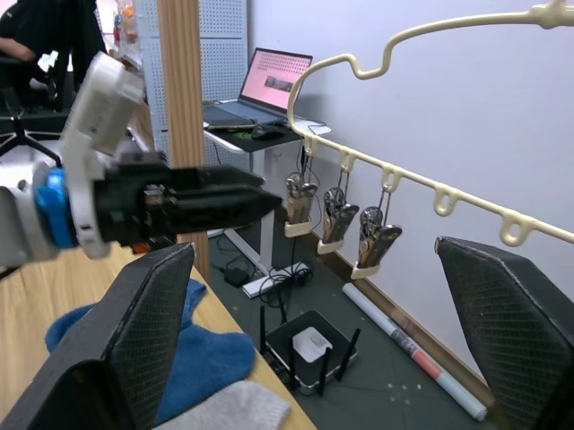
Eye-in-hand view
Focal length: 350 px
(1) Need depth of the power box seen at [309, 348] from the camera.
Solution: 116.3 cm
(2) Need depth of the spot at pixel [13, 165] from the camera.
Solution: 19.4 cm
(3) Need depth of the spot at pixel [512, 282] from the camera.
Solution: 7.2 cm
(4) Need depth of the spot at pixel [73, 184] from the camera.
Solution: 18.9 cm
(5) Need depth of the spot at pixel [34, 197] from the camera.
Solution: 18.9 cm
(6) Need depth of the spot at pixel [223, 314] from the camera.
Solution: 44.3 cm
